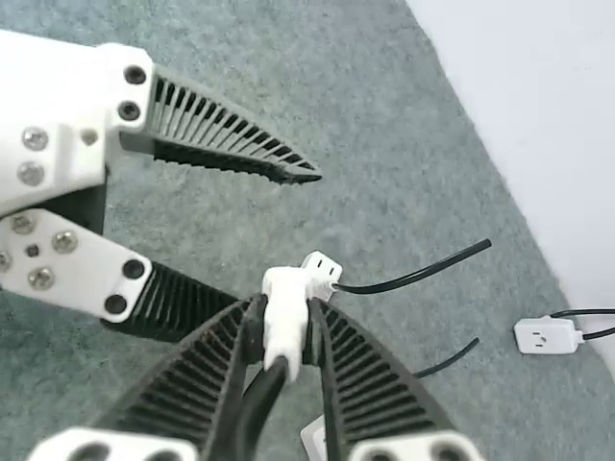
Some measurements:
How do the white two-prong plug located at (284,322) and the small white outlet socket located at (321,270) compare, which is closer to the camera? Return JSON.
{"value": "white two-prong plug"}
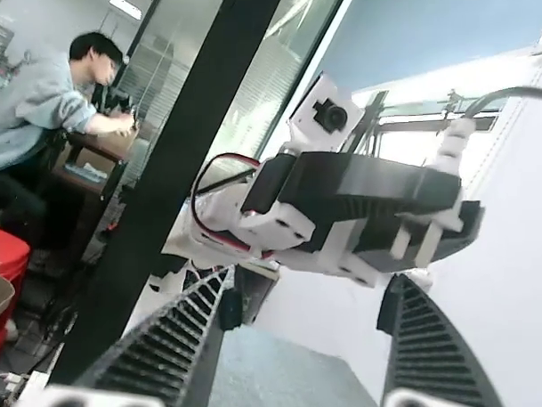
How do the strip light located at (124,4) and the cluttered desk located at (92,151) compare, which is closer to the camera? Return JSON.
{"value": "cluttered desk"}
